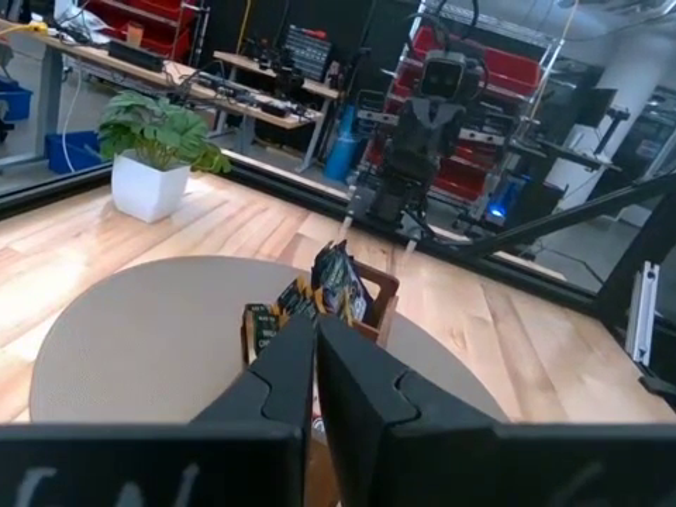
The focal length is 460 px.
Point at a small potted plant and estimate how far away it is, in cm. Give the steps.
Pixel: (152, 133)
Endpoints: (111, 99), (182, 193)
Apparent span = √((182 - 111)² + (193 - 99)²) = 118 px
True span ≈ 13.2 cm
Depth = focal length · true span / apparent span = 460 · 13.2 / 118 = 51.5 cm
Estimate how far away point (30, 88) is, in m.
3.497
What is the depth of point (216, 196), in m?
0.682
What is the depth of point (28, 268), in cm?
38.7
